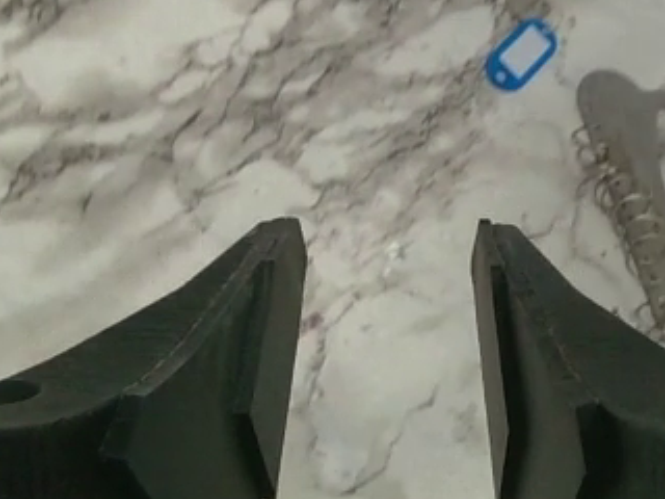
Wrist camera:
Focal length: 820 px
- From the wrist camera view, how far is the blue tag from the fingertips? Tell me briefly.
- approx 26.4 centimeters
